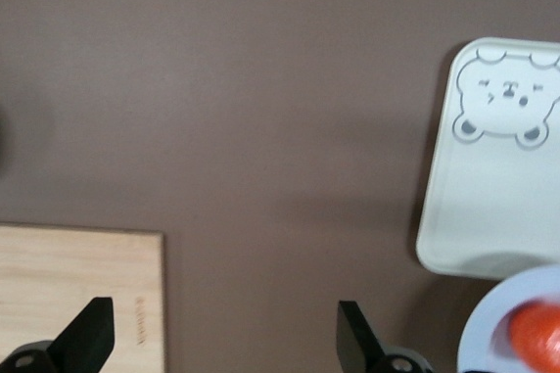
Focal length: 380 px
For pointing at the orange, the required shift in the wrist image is down.
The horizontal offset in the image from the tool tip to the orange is 338 mm to the right.
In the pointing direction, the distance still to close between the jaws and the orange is 259 mm.
